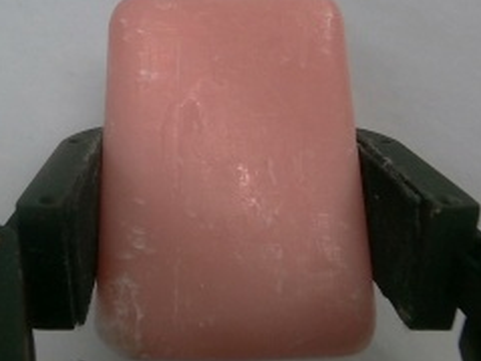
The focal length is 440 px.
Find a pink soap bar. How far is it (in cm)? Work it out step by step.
Location: (234, 281)
Edge pixels: (103, 174), (359, 174)
Apparent size = 359 - 103 = 256 px
Real size ≈ 4.6 cm
Depth = focal length · real size / apparent size = 440 · 4.6 / 256 = 7.9 cm
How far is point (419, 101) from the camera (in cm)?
12.9
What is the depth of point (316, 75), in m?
0.079
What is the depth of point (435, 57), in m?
0.133
